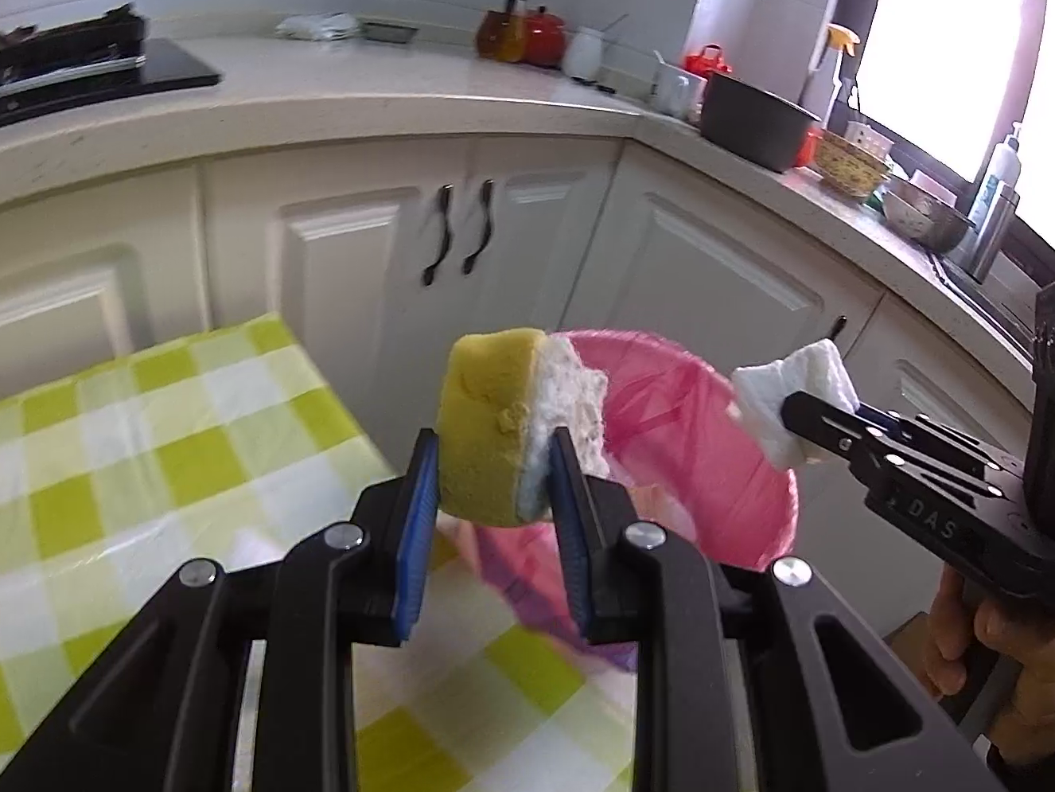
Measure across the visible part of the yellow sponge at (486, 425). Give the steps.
Real span ≈ 4.8 cm
Edges: (478, 522), (495, 333)
Apparent span = √((495 − 478)² + (522 − 333)²) = 190 px
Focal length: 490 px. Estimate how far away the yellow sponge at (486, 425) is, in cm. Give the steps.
Depth = focal length × real span ÷ apparent span = 490 × 4.8 ÷ 190 = 12.4 cm
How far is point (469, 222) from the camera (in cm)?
58.9
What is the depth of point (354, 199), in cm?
45.7
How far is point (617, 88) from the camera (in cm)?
87.6
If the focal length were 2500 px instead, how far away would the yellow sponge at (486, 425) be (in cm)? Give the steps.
Depth = focal length × real span ÷ apparent span = 2500 × 4.8 ÷ 190 = 63.2 cm
